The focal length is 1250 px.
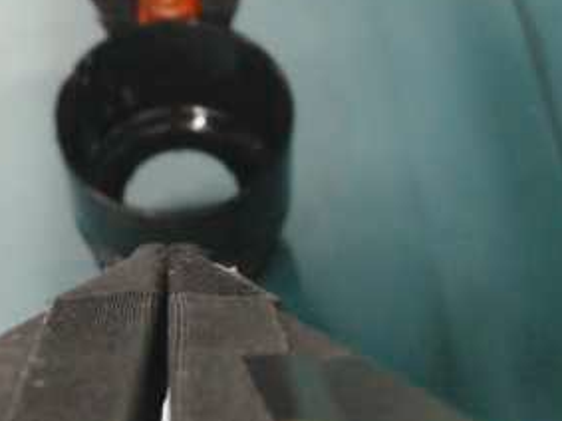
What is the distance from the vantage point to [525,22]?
0.497 meters

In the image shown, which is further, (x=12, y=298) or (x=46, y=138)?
(x=46, y=138)

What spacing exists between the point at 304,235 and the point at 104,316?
0.342 meters

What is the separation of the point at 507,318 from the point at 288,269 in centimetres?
7.5

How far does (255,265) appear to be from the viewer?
40.4cm

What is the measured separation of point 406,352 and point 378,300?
2.2 cm

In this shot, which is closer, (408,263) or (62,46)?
(408,263)

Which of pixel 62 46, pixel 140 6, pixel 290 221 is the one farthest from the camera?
pixel 62 46

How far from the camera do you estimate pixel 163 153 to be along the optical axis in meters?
0.451

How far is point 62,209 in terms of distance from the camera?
0.442m

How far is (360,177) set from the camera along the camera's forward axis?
1.477ft

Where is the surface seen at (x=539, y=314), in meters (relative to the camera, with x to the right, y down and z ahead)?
(0.086, 0.035, 0.417)

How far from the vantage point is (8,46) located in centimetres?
48.9

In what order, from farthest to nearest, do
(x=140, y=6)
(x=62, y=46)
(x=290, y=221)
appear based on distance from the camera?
(x=62, y=46), (x=290, y=221), (x=140, y=6)

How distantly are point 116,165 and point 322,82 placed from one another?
93 mm

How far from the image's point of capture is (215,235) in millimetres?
372

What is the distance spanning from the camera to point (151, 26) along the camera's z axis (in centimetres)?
39.8

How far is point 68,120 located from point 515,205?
6.33 inches

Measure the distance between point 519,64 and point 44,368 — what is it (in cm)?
41.9

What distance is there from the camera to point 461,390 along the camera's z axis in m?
0.400

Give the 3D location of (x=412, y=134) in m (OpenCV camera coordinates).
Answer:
(0.048, -0.028, 0.463)

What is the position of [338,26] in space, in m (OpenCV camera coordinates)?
(0.022, -0.072, 0.495)
